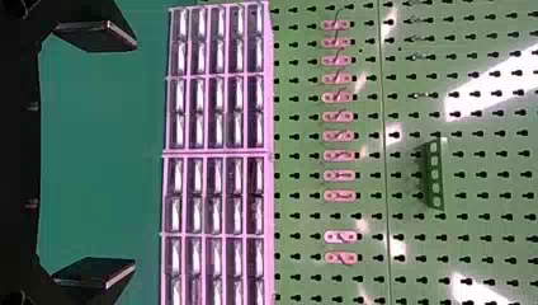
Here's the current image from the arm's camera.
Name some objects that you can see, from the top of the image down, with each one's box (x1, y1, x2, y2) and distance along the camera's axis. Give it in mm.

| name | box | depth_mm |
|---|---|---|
| green pegboard | [270, 0, 390, 304] | 669 |
| pink storage rack | [161, 1, 274, 305] | 548 |
| pink pegboard hook | [322, 88, 353, 104] | 703 |
| pink pegboard hook | [322, 109, 354, 123] | 697 |
| pink pegboard hook | [324, 130, 355, 142] | 696 |
| green perforated bracket | [424, 137, 448, 211] | 643 |
| pink pegboard hook | [324, 150, 359, 161] | 692 |
| pink pegboard hook | [324, 169, 355, 182] | 685 |
| pink pegboard hook | [324, 189, 358, 202] | 681 |
| pink pegboard hook | [325, 230, 358, 244] | 671 |
| pink pegboard hook | [325, 250, 359, 266] | 661 |

